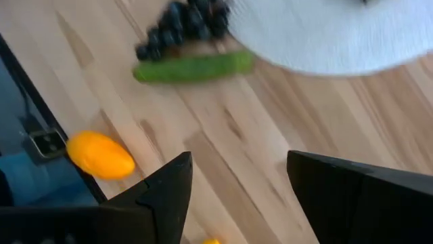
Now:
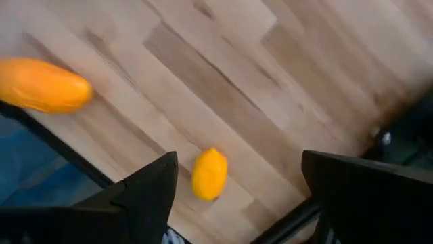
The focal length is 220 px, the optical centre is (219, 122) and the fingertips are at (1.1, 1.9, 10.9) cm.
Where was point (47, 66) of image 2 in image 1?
[110, 145]
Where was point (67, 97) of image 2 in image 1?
[117, 171]
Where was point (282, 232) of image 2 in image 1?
out of view
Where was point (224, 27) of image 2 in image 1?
[249, 147]
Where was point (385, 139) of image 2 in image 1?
out of view
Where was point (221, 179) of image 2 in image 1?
out of view
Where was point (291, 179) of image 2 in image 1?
out of view
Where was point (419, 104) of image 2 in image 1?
out of view
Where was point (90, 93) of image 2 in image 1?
[134, 172]
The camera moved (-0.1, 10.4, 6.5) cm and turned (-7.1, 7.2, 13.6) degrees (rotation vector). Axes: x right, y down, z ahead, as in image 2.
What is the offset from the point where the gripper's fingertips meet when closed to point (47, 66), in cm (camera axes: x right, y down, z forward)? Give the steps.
In image 1: (110, 145)
Lens distortion: small
Corrected for the turn = (110, 145) rotated by (7.1, -7.2, -13.6) degrees = (81, 148)
Parallax in y = 148 - 66 = 82 px
Pixels from centre = 148 - 122 = 26 px
Depth = (focal length * move down - pixels from centre * move ahead) / parallax = (220 * 10.4 - 26 * 6.5) / 82 = (2288 - 169) / 82 = 2119 / 82 = 25.8 cm
Right of the camera ~ -20.5 cm
Down from the camera ~ -6.8 cm
From the fingertips = (right, down, depth) - fingertips = (-20.5, -6.8, 25.8) - (1.1, 1.9, 10.9) = (-21.6, -8.7, 14.9) cm
Would closing now pinch that exact spot? no
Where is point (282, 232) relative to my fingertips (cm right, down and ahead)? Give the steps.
In image 1: out of view, so can't triangulate
Estimated depth ~ 31.8 cm
Right of the camera = (x - centre x) * depth / focal length = (282 - 219) * 31.8 / 220 = 9.1 cm
Down from the camera = (y - centre y) * depth / focal length = (232 - 122) * 31.8 / 220 = 15.9 cm
From the fingertips = (right, down, depth) - fingertips = (9.1, 15.9, 31.8) - (1.1, 1.9, 10.9) = (8.0, 14.0, 20.9) cm
Would closing now pinch that exact spot? no
